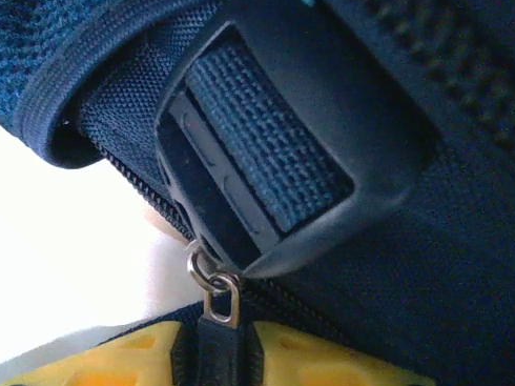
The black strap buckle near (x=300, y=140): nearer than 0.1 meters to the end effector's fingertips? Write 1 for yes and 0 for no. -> 1
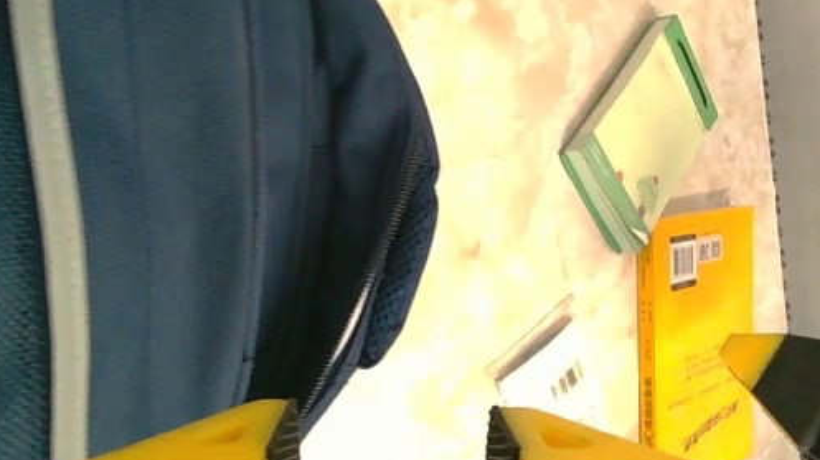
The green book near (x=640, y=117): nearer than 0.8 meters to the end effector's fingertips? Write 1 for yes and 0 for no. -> 1
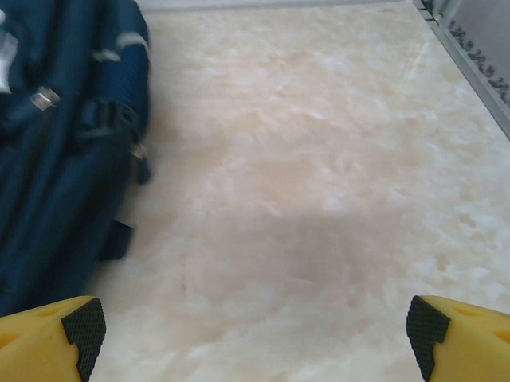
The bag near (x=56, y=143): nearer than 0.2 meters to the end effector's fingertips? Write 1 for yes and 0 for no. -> 1
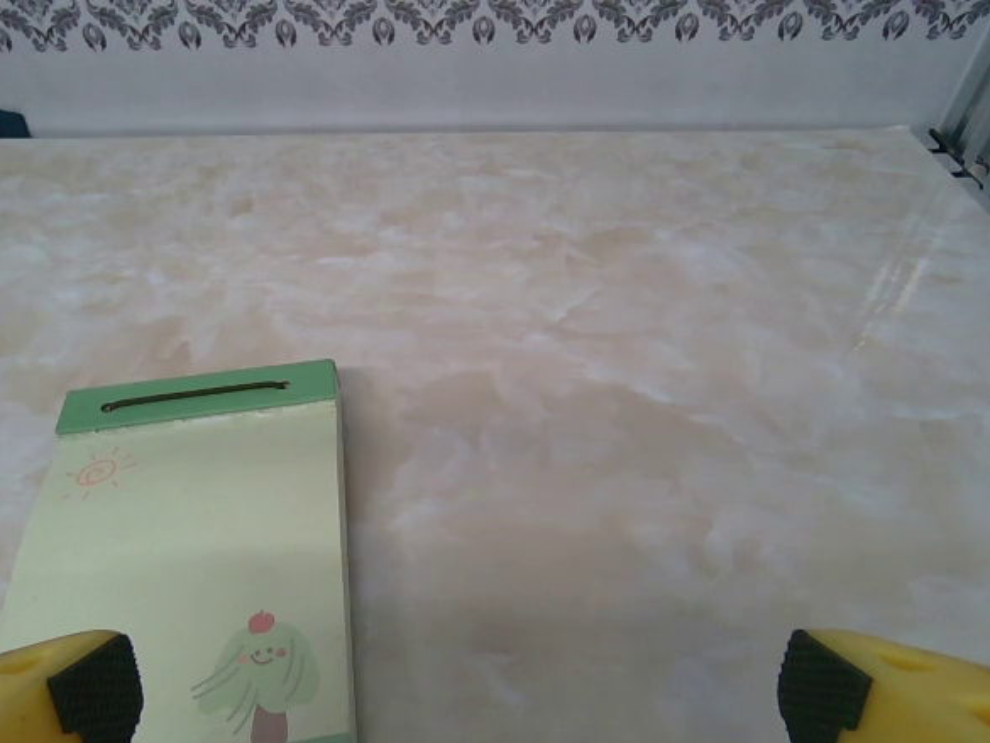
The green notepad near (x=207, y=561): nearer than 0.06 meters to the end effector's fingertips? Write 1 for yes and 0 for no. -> 0
